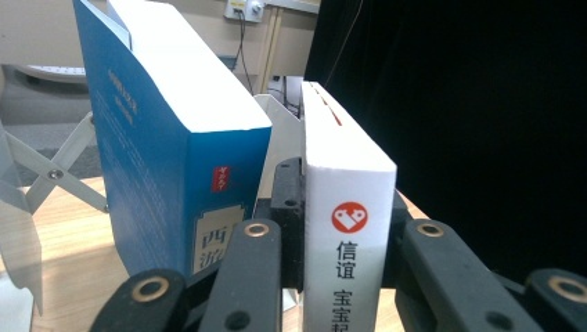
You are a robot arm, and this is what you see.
Could you estimate how far pixel [215, 105] is from the camera? ~10.3 cm
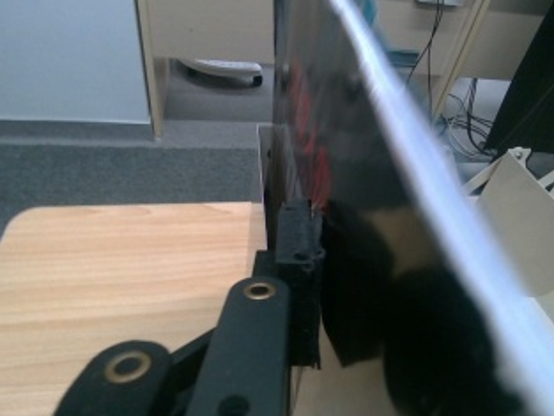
Could you estimate how far pixel [298, 264] is from the camera? ~8.2 cm
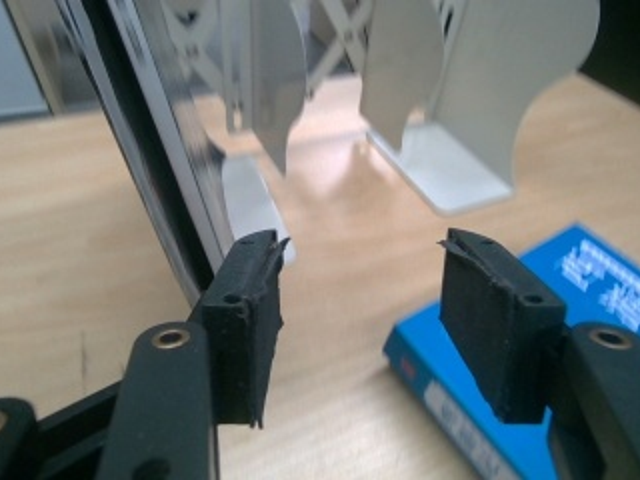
Could you estimate how far pixel [239, 169] is from the camera? ~38.7 cm
